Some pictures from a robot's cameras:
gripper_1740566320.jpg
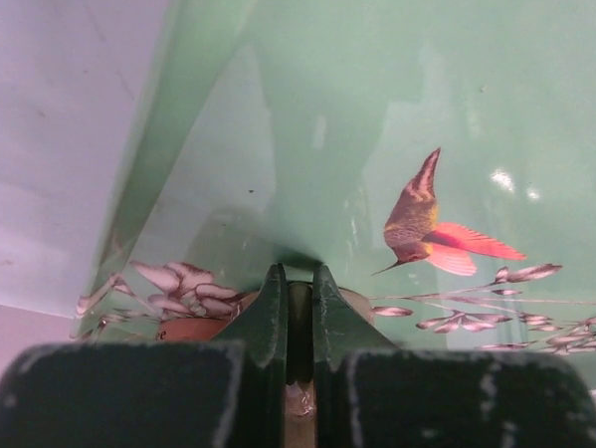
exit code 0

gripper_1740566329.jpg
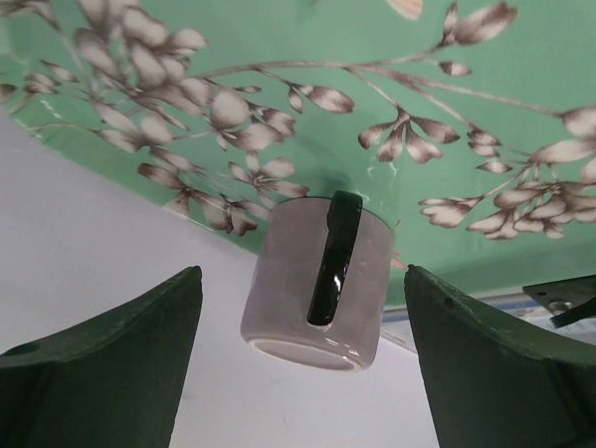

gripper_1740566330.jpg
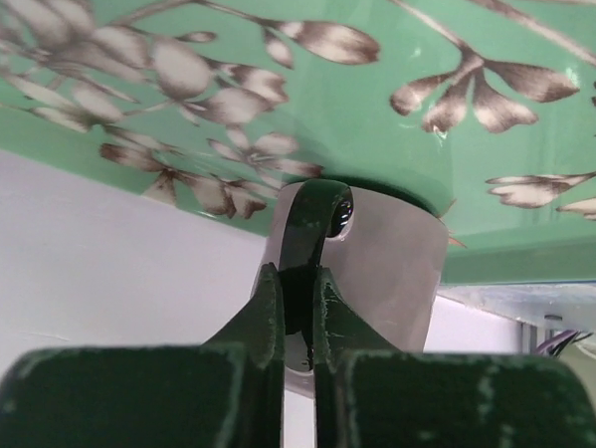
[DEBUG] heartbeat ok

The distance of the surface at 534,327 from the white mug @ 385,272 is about 0.42 meters.
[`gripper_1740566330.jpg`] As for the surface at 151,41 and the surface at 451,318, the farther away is the surface at 451,318.
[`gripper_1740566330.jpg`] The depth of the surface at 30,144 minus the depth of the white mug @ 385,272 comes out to 0.03 meters.
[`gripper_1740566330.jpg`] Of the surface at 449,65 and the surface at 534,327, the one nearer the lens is the surface at 449,65.
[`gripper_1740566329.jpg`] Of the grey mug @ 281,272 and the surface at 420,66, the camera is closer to the surface at 420,66.
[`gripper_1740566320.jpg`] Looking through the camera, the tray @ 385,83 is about 0.08 meters away.
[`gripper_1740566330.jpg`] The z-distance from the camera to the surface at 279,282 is 0.12 meters.
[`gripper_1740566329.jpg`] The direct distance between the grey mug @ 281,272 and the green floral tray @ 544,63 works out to 0.16 meters.
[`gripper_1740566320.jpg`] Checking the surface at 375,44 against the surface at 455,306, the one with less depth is the surface at 375,44.
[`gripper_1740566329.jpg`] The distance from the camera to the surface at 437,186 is 0.20 meters.
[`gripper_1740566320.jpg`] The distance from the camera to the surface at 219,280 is 0.17 meters.
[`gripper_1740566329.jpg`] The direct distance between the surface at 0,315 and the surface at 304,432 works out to 0.28 meters.
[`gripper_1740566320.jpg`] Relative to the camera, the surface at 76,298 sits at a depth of 0.21 meters.
